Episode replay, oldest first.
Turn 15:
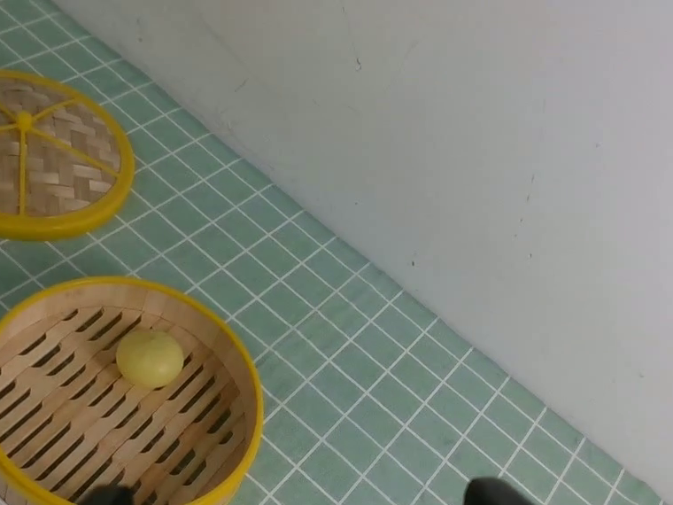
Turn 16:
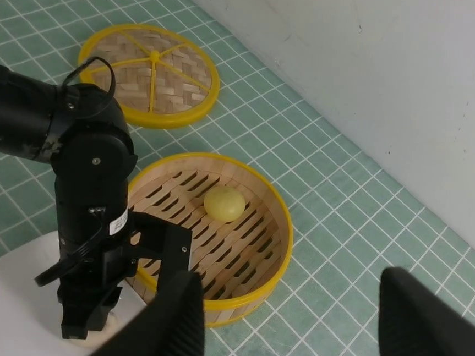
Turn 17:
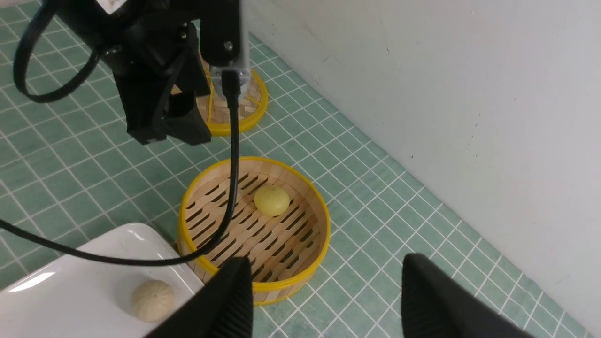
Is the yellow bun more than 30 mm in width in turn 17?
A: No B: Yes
B
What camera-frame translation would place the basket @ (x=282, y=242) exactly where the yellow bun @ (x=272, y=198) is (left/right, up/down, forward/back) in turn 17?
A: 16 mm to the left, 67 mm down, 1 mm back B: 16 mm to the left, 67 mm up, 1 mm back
B
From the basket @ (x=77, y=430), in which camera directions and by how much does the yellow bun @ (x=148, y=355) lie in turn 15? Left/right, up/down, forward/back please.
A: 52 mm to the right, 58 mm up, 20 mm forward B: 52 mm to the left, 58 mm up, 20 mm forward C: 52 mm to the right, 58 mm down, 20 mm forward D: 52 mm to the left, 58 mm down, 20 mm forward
A
